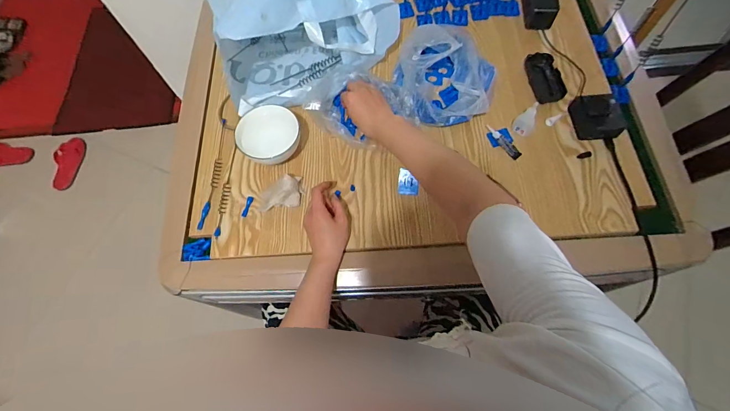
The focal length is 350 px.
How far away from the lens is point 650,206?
60.1cm

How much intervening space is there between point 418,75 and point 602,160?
363 millimetres

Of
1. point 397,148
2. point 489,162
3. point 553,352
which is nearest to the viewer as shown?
point 553,352

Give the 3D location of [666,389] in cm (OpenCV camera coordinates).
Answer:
(19.5, 11.8, 22.9)

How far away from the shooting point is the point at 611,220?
599mm

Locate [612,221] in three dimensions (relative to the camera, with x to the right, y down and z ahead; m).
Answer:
(0.418, 0.028, 0.598)

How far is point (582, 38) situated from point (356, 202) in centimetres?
59.5

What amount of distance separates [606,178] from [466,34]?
37.2 centimetres

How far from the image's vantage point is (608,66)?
2.347 ft

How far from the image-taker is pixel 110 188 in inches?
67.39

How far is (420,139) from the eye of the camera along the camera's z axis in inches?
19.80

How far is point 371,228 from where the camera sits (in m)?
0.61

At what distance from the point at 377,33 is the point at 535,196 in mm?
443

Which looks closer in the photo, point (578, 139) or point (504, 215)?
point (504, 215)

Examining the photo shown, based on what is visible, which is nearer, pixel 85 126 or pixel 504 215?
pixel 504 215

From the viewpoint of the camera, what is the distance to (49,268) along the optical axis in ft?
6.25

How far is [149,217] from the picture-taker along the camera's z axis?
170.0 centimetres

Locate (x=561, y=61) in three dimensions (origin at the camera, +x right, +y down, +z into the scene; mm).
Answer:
(405, -297, 729)

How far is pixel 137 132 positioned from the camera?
5.650 ft

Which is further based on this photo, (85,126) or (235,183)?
(85,126)

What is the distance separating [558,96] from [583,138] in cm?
9.3

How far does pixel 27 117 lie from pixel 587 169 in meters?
2.81

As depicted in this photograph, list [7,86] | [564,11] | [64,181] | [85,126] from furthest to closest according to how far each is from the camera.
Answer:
1. [7,86]
2. [85,126]
3. [64,181]
4. [564,11]
